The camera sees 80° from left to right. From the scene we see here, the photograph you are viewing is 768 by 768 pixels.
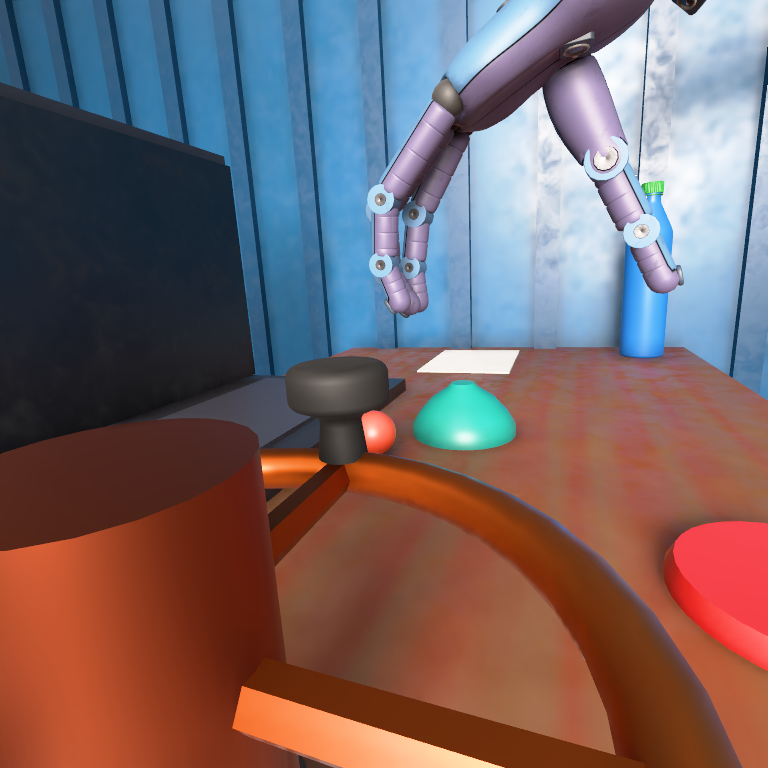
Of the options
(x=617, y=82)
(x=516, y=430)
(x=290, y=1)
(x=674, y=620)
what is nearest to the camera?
(x=674, y=620)

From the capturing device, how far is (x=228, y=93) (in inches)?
43.25

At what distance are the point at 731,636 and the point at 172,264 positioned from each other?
655mm

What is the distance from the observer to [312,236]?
1.11 meters

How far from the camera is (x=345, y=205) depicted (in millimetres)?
1083

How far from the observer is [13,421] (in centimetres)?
43.5

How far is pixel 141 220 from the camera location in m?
0.56

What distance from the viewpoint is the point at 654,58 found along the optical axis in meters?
0.81

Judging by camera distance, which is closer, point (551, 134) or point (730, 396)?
point (730, 396)

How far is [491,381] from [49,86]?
152.3 cm

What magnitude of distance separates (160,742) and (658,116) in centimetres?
106.6

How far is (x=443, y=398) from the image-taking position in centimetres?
47.4

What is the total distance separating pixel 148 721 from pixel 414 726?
0.04m

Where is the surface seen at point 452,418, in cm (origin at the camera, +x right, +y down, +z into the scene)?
(6.8, 3.4, 45.4)

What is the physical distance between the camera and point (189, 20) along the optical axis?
111.1 cm

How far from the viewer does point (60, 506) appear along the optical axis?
0.06 m

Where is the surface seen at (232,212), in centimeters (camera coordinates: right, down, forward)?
(-23.8, -27.0, 71.8)

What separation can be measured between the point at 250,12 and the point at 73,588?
1361mm

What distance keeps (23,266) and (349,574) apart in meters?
0.43

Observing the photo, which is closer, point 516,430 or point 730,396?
point 516,430

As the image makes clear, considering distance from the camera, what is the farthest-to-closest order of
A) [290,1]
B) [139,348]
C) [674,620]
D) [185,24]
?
1. [185,24]
2. [290,1]
3. [139,348]
4. [674,620]

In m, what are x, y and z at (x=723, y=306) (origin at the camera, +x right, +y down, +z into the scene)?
(0.648, -0.148, 0.872)

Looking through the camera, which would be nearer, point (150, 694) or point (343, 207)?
point (150, 694)
